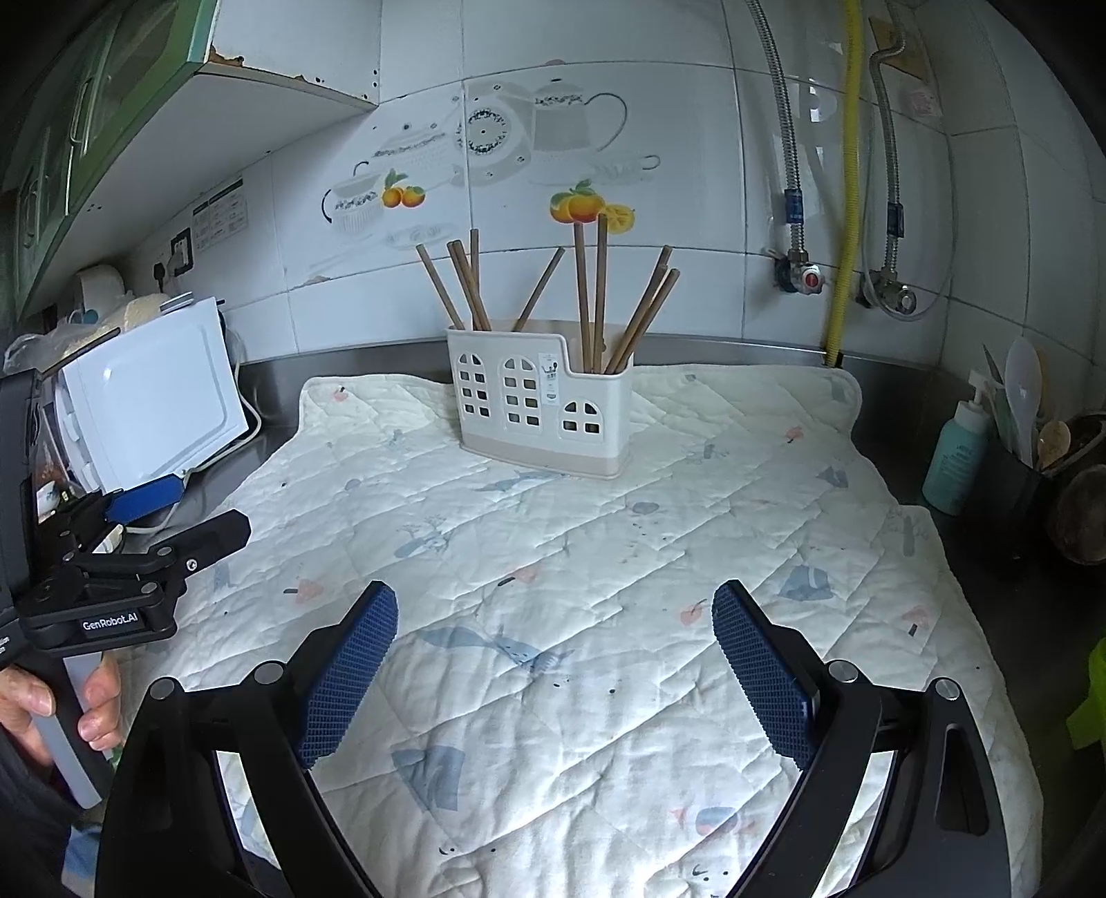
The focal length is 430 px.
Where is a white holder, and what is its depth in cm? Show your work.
Pixel: (527, 407)
Endpoints: (533, 466), (541, 320)
Size in pixels = sqrt((541 - 533)^2 + (466 - 320)^2) = 146 px
Actual size ≈ 15.6 cm
Depth = focal length * actual size / size in pixels = 430 * 15.6 / 146 = 45.9 cm
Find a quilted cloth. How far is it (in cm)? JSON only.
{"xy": [554, 731], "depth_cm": 19.8}
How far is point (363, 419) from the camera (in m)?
0.567
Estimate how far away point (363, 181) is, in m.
0.440
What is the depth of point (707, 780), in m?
0.162
